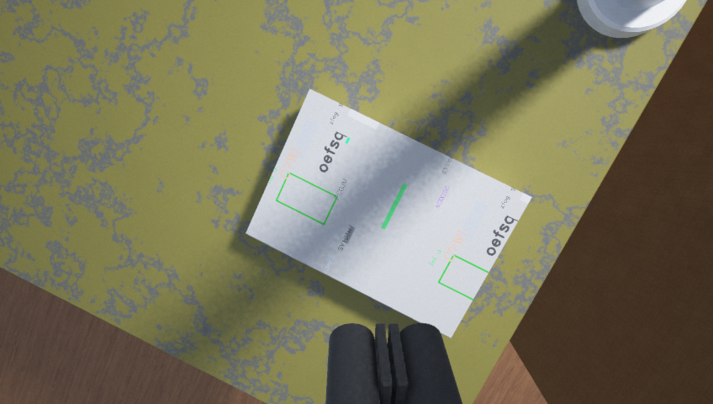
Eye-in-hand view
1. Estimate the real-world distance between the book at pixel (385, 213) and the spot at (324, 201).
approximately 6.1 cm
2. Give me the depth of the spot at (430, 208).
approximately 35.8 cm
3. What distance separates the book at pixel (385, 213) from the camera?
approximately 36.3 cm
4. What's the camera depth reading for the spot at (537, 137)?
approximately 36.9 cm
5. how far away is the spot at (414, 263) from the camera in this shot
approximately 36.6 cm
